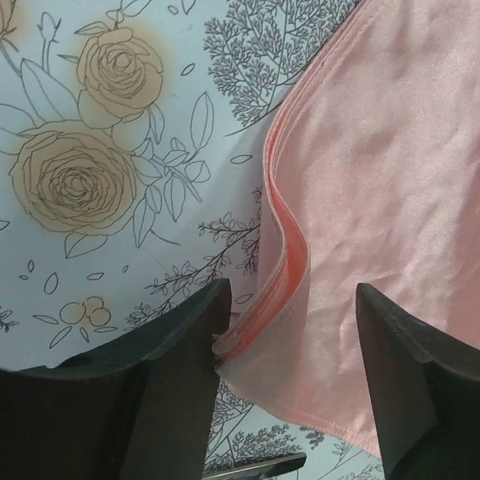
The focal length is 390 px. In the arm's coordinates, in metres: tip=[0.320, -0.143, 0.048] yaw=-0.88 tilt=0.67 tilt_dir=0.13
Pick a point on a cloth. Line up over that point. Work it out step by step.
Cloth: at (444, 149)
Going straight down, the gripper lands at: (270, 268)
Error right in the picture ~ 0.089 m
Error up in the picture ~ 0.048 m
Picture right, in the arm's axes = (cos(yaw), sin(yaw)) = (cos(-0.88), sin(-0.88)) = (0.637, -0.771)
Picture up, in the arm's axes = (-sin(yaw), cos(yaw)) = (0.771, 0.637)
Move = error right * picture right + error up * picture up = 0.089 * (0.637, -0.771) + 0.048 * (0.771, 0.637) = (0.094, -0.038) m
New position = tip + move = (0.320, -0.143) + (0.094, -0.038) = (0.414, -0.181) m
Distance to move = sqrt(0.094**2 + (-0.038)**2) = 0.101 m
Lined up already (within 0.02 m)? 0.101 >= 0.02, so no
